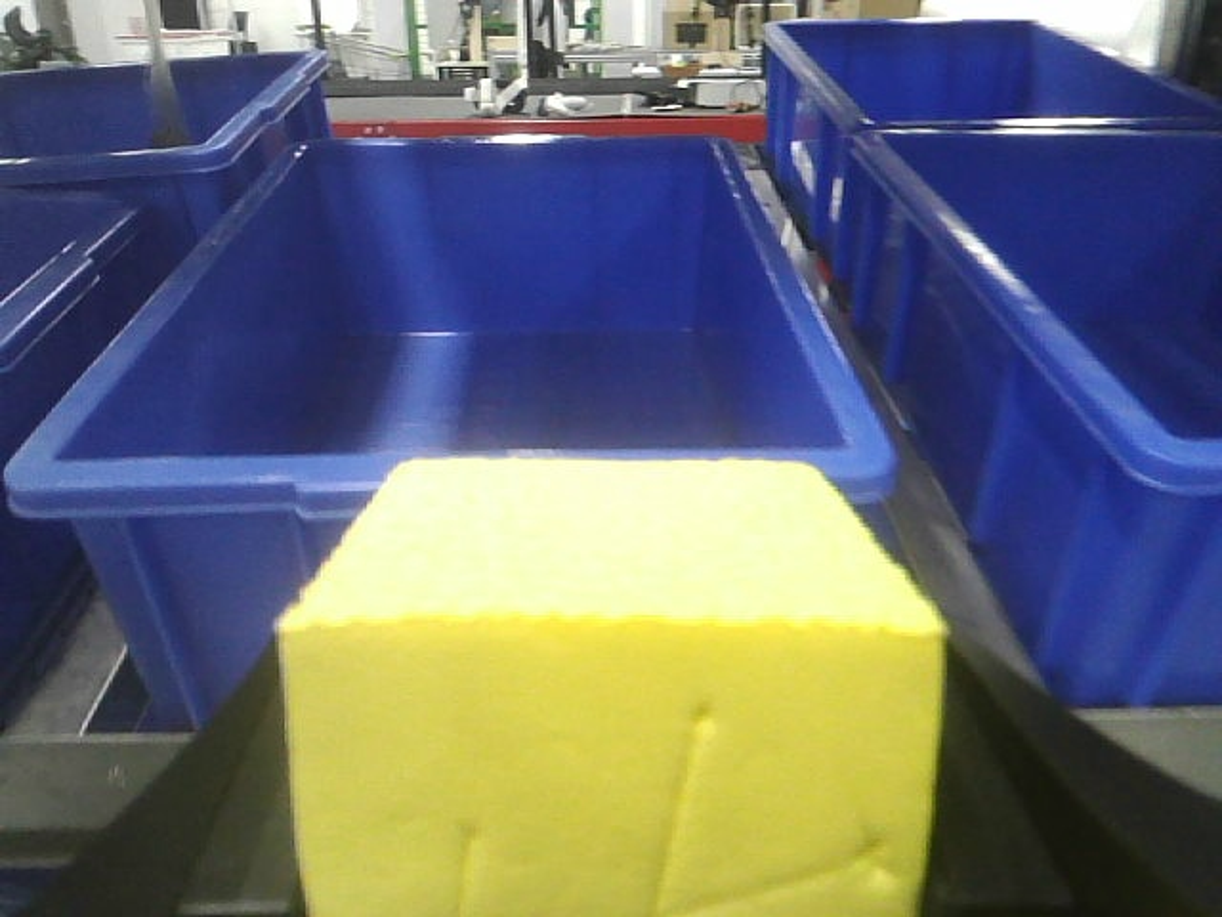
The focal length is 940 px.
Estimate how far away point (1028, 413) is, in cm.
48.7
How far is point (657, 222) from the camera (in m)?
0.80
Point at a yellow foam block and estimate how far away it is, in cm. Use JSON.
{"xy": [592, 688], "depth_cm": 7.5}
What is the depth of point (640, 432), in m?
0.71
